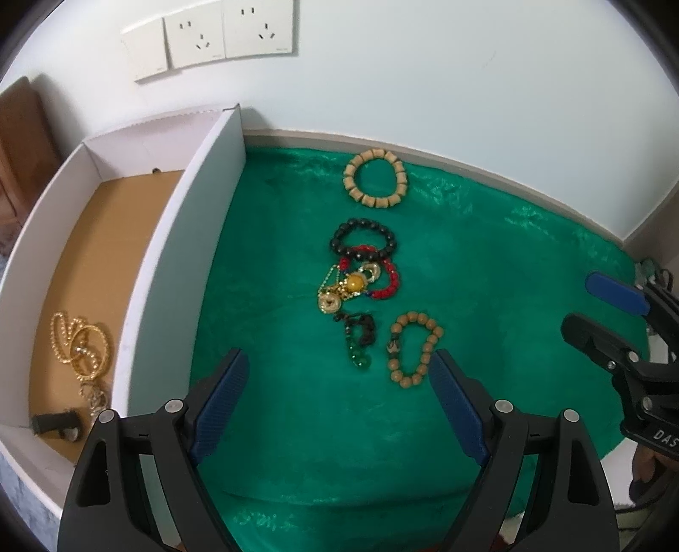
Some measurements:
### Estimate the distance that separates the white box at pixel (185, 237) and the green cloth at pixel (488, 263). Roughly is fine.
36 cm

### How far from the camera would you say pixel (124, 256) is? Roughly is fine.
26 cm

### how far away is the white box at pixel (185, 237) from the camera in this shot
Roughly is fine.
20 cm

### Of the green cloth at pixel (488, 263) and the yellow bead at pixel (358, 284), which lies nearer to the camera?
The yellow bead

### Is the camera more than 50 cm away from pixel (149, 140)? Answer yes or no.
No

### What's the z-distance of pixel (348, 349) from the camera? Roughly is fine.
25 cm

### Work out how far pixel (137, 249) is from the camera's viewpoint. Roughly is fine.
26 cm

